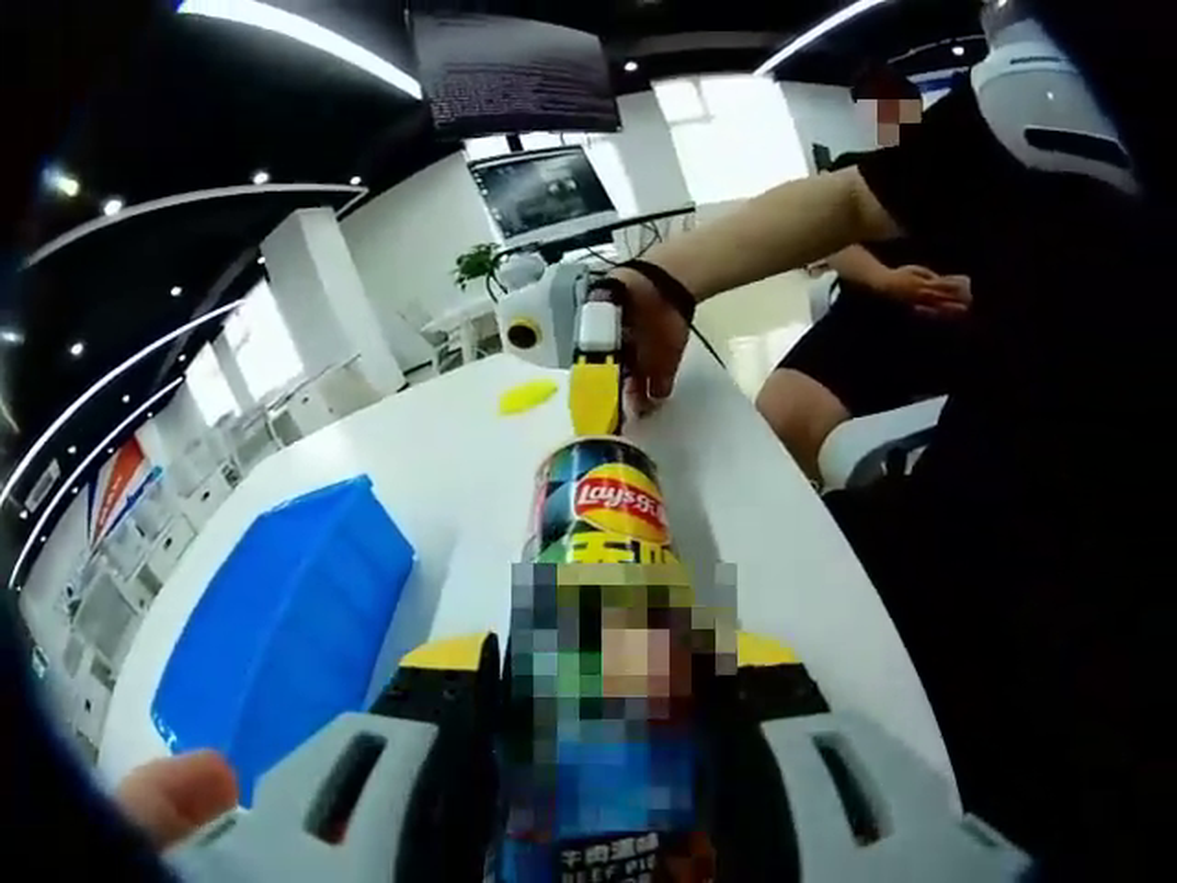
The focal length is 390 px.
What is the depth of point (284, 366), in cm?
349.4
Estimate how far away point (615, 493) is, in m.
0.141
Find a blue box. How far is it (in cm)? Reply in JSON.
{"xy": [317, 639], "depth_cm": 13.7}
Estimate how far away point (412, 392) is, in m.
0.665
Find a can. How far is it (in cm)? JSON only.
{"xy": [598, 514], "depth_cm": 13.3}
